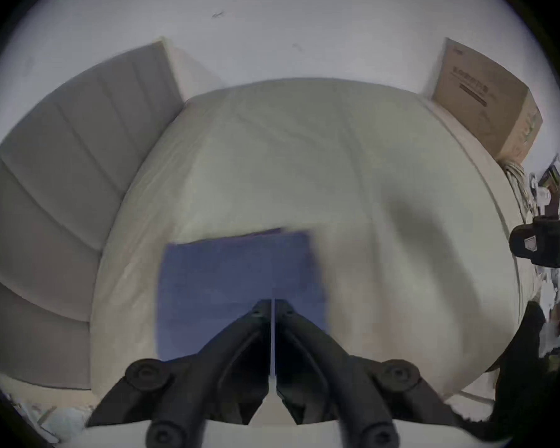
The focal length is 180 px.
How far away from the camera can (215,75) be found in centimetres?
64.6

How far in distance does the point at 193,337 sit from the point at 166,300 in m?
0.071

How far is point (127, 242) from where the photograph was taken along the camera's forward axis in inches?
10.83

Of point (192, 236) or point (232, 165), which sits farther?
point (232, 165)

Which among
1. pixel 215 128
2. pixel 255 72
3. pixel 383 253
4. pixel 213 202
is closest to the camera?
pixel 383 253

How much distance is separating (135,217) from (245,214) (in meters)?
0.260

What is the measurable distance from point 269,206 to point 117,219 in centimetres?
37.1

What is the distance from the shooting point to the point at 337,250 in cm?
25.3

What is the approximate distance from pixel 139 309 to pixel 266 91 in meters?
0.836

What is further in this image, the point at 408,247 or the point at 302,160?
the point at 302,160

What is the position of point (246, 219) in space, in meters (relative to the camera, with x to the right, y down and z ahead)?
(-0.055, -0.008, 0.288)

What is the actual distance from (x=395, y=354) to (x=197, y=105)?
985 mm

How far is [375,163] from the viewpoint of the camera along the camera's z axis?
34.9cm

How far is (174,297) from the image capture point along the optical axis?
21.9 cm

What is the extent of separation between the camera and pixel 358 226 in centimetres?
27.1

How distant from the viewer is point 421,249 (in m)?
0.243

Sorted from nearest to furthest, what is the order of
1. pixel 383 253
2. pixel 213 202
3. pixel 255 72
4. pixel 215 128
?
pixel 383 253 → pixel 213 202 → pixel 215 128 → pixel 255 72

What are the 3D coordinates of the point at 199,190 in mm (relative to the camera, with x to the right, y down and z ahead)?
(-160, -68, 329)

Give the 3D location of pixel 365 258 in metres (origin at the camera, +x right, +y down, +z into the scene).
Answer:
(0.127, 0.051, 0.244)

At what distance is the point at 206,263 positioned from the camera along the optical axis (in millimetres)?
248

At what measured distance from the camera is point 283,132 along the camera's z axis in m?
0.417

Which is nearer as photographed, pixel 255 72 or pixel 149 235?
pixel 149 235

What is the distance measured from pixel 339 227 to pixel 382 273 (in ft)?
0.317
